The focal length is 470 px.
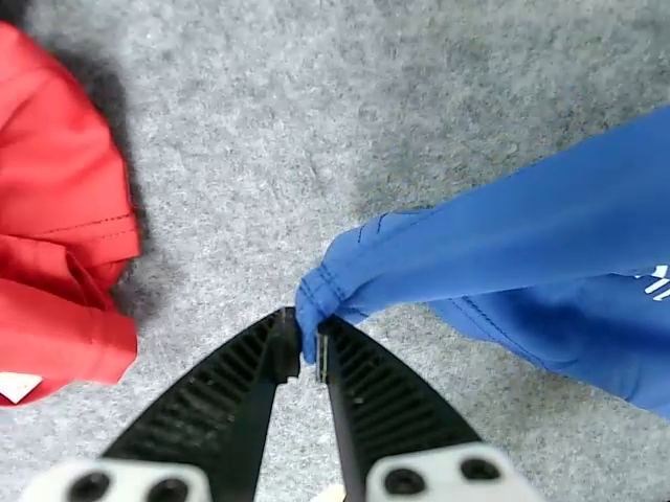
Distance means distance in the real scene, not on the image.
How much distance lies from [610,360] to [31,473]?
1.003 feet

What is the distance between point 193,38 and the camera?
0.557 feet

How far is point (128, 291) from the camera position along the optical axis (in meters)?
0.215

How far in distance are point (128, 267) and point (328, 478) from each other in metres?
0.155

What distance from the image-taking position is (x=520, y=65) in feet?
0.573

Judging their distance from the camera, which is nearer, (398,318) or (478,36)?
(478,36)

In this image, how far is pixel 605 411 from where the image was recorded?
244mm

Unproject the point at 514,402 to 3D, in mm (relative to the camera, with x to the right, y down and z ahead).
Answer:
(97, 79, 241)

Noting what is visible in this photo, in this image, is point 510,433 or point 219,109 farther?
point 510,433

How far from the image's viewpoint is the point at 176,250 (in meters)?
0.206

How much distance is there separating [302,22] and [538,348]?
16.0cm

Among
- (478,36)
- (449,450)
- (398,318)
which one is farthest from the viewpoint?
(398,318)

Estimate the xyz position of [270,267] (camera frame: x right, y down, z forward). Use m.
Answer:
(-0.023, 0.010, 0.210)

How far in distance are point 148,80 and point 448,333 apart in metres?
0.167

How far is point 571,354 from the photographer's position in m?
0.204

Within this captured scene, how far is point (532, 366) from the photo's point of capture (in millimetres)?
232

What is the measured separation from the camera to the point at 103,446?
0.850 ft

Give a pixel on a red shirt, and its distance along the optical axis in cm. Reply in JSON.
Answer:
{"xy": [58, 241], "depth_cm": 18.4}
